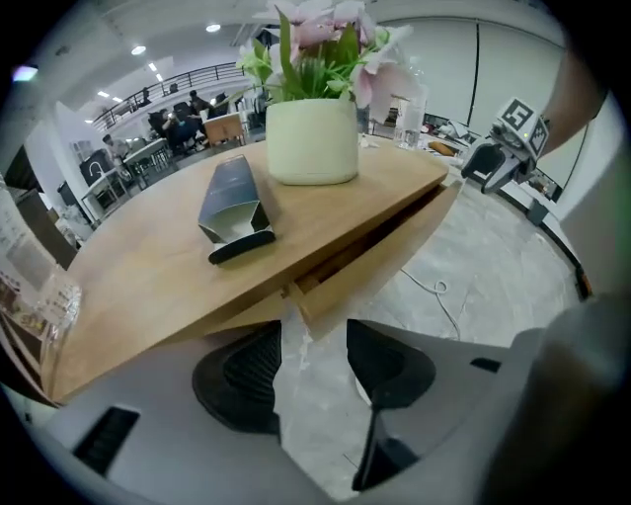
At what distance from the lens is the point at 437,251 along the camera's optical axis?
65.0cm

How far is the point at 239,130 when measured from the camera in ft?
6.115

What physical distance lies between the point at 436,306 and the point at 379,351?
63.1cm

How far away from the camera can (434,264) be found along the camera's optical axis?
603 millimetres

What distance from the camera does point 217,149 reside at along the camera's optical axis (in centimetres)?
200.0

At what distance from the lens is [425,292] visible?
52.3 centimetres

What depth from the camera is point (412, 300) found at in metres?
0.505

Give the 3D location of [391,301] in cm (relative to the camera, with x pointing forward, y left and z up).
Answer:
(51.2, -28.7, -18.7)

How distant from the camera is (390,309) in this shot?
49.3cm

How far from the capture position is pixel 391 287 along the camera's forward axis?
551mm

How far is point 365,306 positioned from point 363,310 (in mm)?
18

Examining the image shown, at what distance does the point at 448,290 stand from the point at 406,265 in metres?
0.225

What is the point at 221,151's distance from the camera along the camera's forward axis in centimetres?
206.3

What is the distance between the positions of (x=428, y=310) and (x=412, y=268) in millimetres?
198

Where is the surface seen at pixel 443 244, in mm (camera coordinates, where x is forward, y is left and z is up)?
(678, -713, 41)

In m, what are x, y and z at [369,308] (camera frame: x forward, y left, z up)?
(0.502, -0.196, -0.204)
